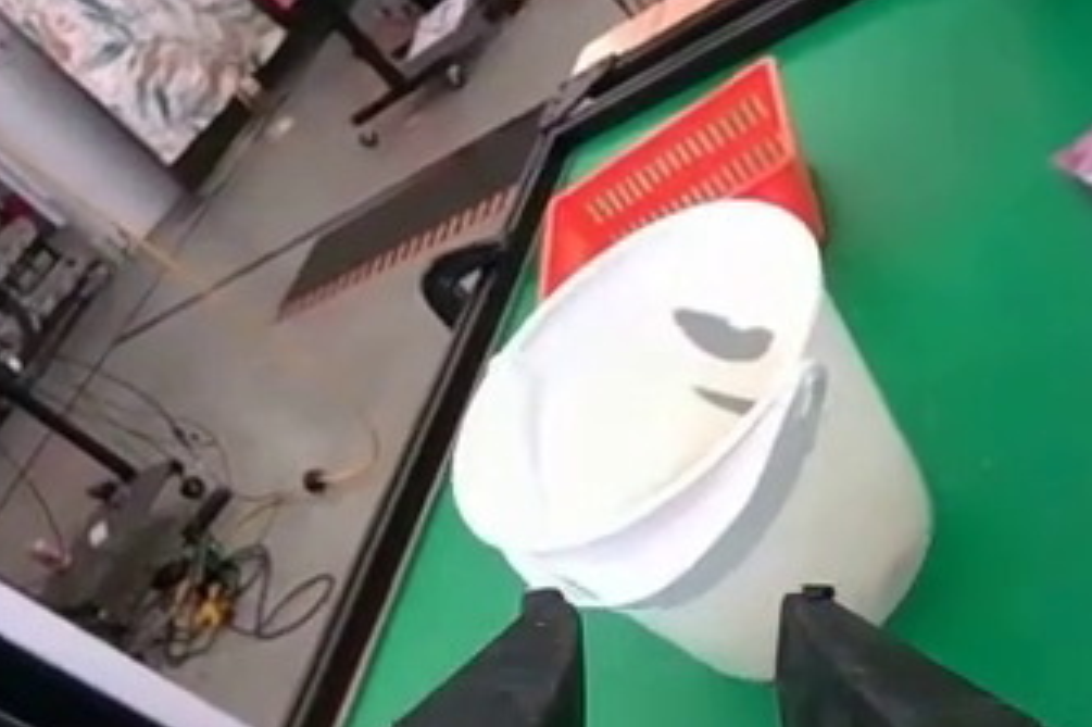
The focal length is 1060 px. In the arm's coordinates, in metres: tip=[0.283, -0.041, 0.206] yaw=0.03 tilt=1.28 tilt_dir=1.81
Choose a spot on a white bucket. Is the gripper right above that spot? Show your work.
White bucket: at (689, 480)
Where the gripper would land: below the image
Offset right in the image: about -0.048 m
Offset up in the image: about 0.146 m
Image right, in the arm's axes = (cos(yaw), sin(yaw)) = (cos(0.03), sin(0.03)) = (1.000, 0.030)
Image up, in the arm's axes = (-sin(yaw), cos(yaw)) = (-0.030, 1.000)
Move = offset right * image right + offset up * image up = -0.048 * (1.000, 0.030) + 0.146 * (-0.030, 1.000) = (-0.052, 0.145) m
New position = tip + move = (0.283, -0.041) + (-0.052, 0.145) = (0.231, 0.104) m
Length of the move = sqrt((-0.052)^2 + 0.145^2) = 0.154 m
Lined up (within 0.02 m)? 0.154 >= 0.02, so no
